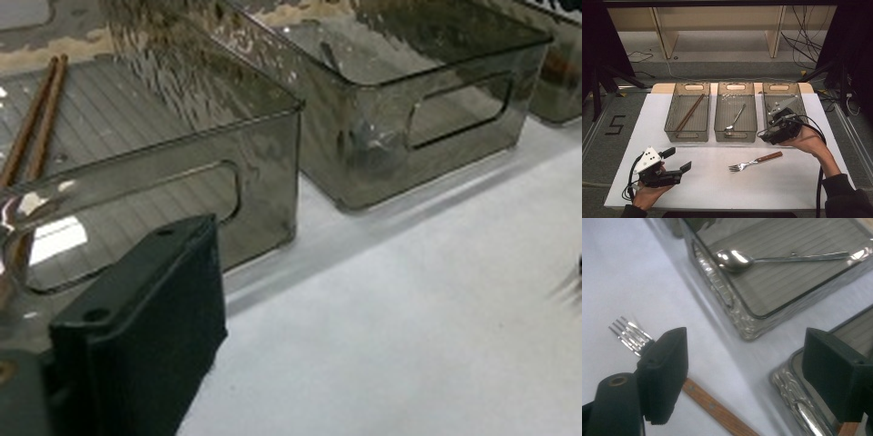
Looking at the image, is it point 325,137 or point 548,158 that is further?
point 548,158

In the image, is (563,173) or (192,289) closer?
(192,289)

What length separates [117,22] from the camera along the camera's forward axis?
39.4 centimetres

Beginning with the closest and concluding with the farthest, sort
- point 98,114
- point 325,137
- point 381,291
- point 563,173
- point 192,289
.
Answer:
1. point 192,289
2. point 381,291
3. point 325,137
4. point 563,173
5. point 98,114

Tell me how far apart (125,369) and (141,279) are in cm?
1.4

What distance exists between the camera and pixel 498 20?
1.059ft

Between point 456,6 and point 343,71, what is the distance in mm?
106

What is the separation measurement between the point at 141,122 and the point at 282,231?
0.146 m

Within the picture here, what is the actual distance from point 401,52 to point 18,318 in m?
0.329

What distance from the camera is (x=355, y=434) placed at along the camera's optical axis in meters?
0.190

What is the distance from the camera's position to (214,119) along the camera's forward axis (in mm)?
307

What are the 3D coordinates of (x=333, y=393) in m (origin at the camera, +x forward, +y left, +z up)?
(0.203, -0.017, -0.067)

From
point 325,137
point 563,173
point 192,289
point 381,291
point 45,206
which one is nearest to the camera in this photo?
point 192,289

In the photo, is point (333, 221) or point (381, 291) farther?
point (333, 221)

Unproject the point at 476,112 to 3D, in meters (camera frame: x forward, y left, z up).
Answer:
(0.368, -0.135, 0.077)

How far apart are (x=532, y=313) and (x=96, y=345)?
21.3 cm

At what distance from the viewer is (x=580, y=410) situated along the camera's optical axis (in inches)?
7.57

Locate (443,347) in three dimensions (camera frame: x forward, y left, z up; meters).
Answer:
(0.218, -0.064, -0.055)

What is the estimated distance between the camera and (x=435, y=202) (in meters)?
0.294

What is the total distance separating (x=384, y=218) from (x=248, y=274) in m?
0.081

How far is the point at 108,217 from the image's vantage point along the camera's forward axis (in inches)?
11.09

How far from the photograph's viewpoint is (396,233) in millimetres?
274

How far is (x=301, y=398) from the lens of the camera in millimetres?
202
